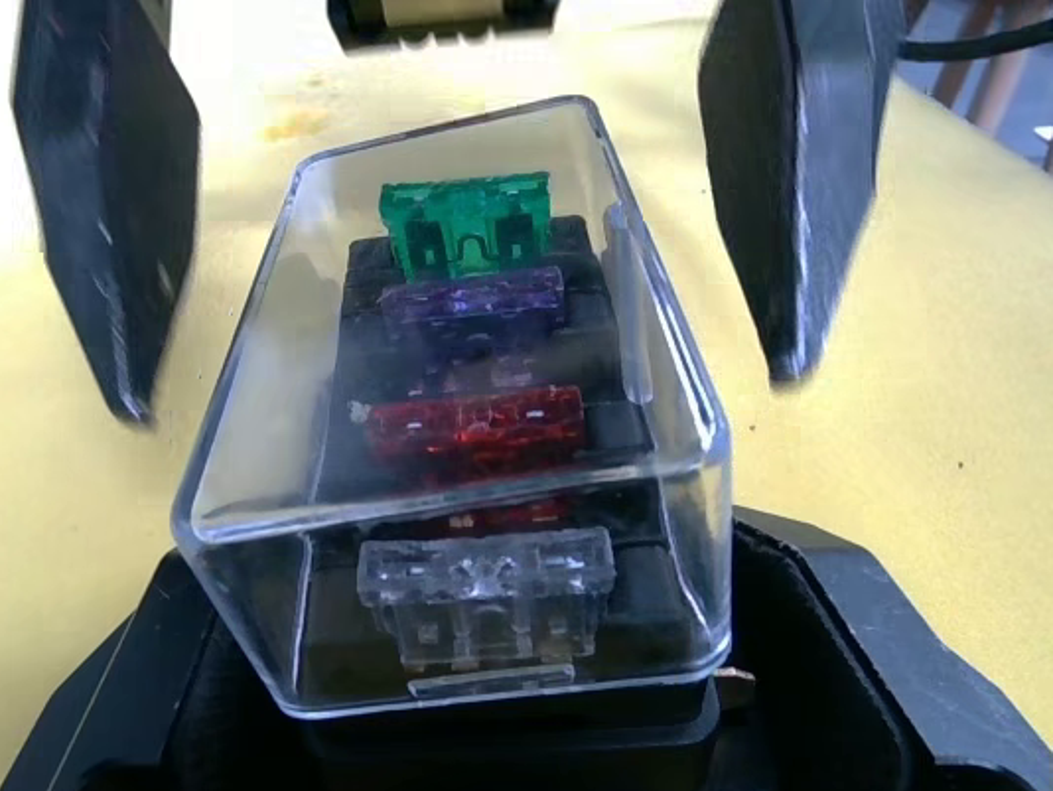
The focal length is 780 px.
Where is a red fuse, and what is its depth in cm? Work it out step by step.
Location: (511, 432)
Opposite edges: (370, 447), (582, 424)
Apparent size = √((582 − 370)² + (447 − 424)²) = 213 px
Actual size ≈ 1.8 cm
Distance = focal length × actual size ÷ apparent size = 780 × 1.8 ÷ 213 = 6.6 cm
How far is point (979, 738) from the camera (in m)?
0.06
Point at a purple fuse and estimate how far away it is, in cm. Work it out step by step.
Location: (493, 314)
Opposite edges: (386, 327), (562, 305)
Apparent size = √((562 − 386)² + (327 − 305)²) = 177 px
Actual size ≈ 1.9 cm
Distance = focal length × actual size ÷ apparent size = 780 × 1.9 ÷ 177 = 8.4 cm
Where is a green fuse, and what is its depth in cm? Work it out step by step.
Location: (482, 225)
Opposite edges: (389, 233), (548, 220)
Apparent size = √((548 − 389)² + (233 − 220)²) = 160 px
Actual size ≈ 1.8 cm
Distance = focal length × actual size ÷ apparent size = 780 × 1.8 ÷ 160 = 8.8 cm
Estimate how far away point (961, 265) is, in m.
0.15
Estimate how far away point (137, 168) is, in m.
0.09
